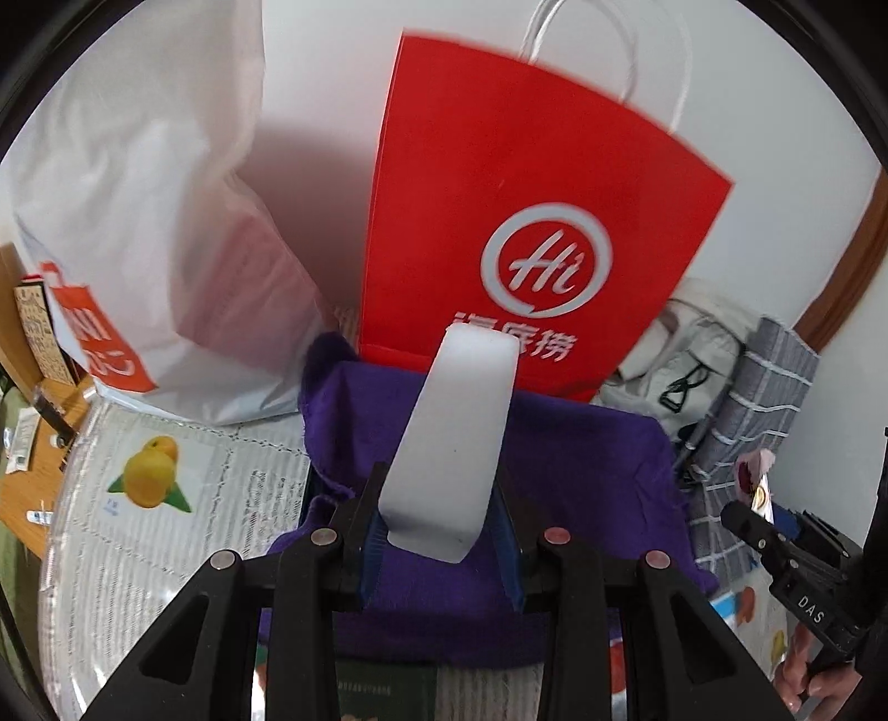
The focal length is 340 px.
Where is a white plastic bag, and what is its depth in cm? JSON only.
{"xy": [183, 296], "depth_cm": 12.0}
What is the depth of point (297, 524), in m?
0.21
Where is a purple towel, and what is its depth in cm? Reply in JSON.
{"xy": [596, 469], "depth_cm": 29.5}
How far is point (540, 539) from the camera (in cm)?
7.4
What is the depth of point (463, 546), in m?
0.10
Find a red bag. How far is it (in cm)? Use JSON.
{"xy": [531, 208], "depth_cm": 16.8}
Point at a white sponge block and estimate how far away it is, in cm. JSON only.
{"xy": [436, 491], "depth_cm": 9.0}
